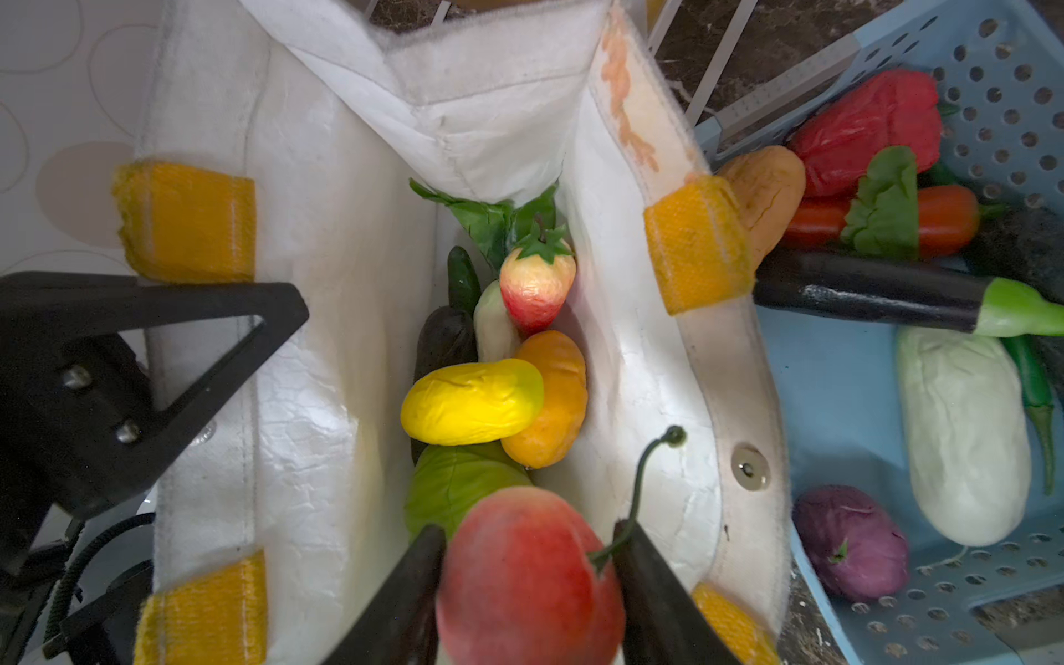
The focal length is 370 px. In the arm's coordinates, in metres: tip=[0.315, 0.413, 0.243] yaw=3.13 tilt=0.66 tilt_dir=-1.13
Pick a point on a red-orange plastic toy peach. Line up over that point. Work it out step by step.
Red-orange plastic toy peach: at (525, 580)
Where the gripper would land: (527, 542)
Error right in the picture ≈ 0.007 m
Error up in the picture ≈ 0.003 m
Picture right, in the arm's axes = (cos(yaw), sin(yaw)) = (cos(3.13), sin(3.13)) = (-1.000, 0.012)
Picture up, in the arm's axes = (-sin(yaw), cos(yaw)) = (-0.012, -1.000)
Move = error right × picture right + error up × picture up = 0.007 × (-1.000, 0.012) + 0.003 × (-0.012, -1.000) = (-0.007, -0.003) m
New position = tip + move = (0.315, 0.413) + (-0.007, -0.003) = (0.308, 0.410) m
Length of the move = √((-0.007)² + (-0.003)²) = 0.008 m
Already lined up (within 0.02 m)? 0.008 < 0.02, so yes
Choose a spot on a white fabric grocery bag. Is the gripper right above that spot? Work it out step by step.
White fabric grocery bag: at (633, 369)
Where the gripper would land: (527, 542)
Error right in the picture ≈ 0.023 m
Error up in the picture ≈ 0.042 m
Picture right, in the arm's axes = (cos(yaw), sin(yaw)) = (cos(3.13), sin(3.13)) = (-1.000, 0.012)
Picture up, in the arm's axes = (-sin(yaw), cos(yaw)) = (-0.012, -1.000)
Move = error right × picture right + error up × picture up = 0.023 × (-1.000, 0.012) + 0.042 × (-0.012, -1.000) = (-0.024, -0.042) m
New position = tip + move = (0.315, 0.413) + (-0.024, -0.042) = (0.291, 0.371) m
Length of the move = √((-0.024)² + (-0.042)²) = 0.048 m
Lined up (within 0.02 m)? 0.048 ≥ 0.02, so no
